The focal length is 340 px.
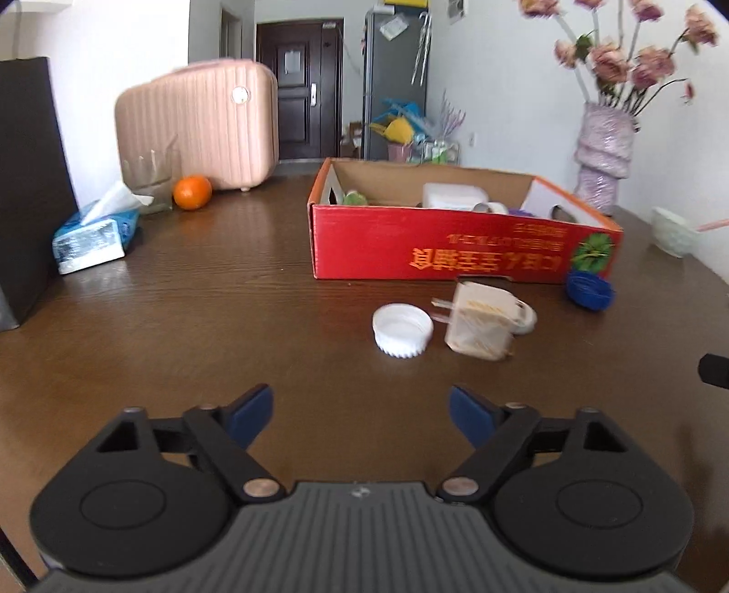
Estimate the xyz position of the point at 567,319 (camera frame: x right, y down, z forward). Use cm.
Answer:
(18.2, 1.3, 26.5)

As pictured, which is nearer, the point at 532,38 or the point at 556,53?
the point at 556,53

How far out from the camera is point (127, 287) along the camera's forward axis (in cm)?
29.0

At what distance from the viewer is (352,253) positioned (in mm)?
289

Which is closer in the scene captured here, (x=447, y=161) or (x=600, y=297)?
(x=600, y=297)

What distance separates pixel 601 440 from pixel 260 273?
11.81 inches

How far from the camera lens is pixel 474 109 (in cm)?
166.6

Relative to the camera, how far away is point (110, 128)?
201.2 cm

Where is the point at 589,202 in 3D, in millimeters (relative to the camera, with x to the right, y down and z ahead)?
(484, -218, 586)

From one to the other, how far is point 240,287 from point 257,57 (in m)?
4.848

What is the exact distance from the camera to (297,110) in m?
4.055

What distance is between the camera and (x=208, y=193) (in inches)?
19.14

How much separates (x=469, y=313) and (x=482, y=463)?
0.500 feet

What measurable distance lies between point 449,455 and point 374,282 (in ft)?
0.577

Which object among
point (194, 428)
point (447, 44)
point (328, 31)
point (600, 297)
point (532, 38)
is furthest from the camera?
point (328, 31)

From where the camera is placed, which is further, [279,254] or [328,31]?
[328,31]

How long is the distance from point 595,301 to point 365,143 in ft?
9.970

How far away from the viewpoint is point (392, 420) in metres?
0.183

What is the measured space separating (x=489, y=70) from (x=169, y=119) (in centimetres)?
166.6

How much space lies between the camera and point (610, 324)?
0.260m

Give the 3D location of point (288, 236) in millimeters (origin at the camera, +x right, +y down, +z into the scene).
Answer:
(-86, -80, 387)

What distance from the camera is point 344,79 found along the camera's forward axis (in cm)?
384.6

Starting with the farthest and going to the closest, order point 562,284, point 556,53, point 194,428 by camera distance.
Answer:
point 556,53, point 562,284, point 194,428
